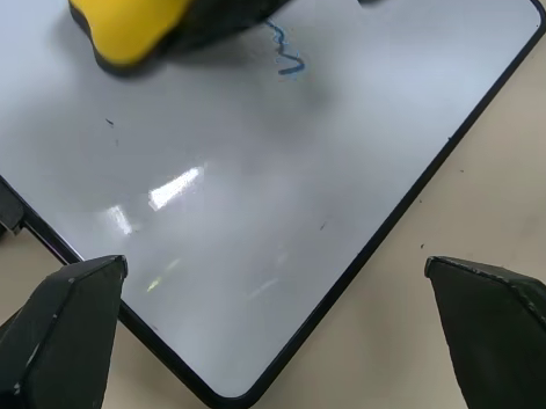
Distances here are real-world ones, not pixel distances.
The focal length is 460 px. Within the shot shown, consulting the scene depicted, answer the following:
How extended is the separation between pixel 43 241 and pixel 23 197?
0.047ft

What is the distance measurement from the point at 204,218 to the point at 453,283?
8.3cm

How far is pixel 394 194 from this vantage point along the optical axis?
189 millimetres

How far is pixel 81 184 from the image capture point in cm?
13.8

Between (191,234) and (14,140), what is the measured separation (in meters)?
0.061

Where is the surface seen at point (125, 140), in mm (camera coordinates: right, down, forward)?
(-48, -21, 147)

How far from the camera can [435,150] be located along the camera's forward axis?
0.670 feet

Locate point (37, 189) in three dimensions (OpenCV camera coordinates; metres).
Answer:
(-0.070, -0.005, 0.132)

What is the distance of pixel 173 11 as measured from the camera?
148mm

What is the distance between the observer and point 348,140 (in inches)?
7.31

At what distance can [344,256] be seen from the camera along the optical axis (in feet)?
0.561

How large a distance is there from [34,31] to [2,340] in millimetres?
116

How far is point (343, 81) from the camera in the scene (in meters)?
0.191

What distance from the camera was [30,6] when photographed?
5.66 inches

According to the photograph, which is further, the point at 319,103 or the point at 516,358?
the point at 319,103

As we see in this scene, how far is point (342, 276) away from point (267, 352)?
0.041 meters

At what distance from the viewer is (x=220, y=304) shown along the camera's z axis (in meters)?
0.147

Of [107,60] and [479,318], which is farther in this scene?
[107,60]

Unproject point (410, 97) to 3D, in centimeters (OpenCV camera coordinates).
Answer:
(5.9, -4.6, 20.5)

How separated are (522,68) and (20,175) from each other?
0.255m
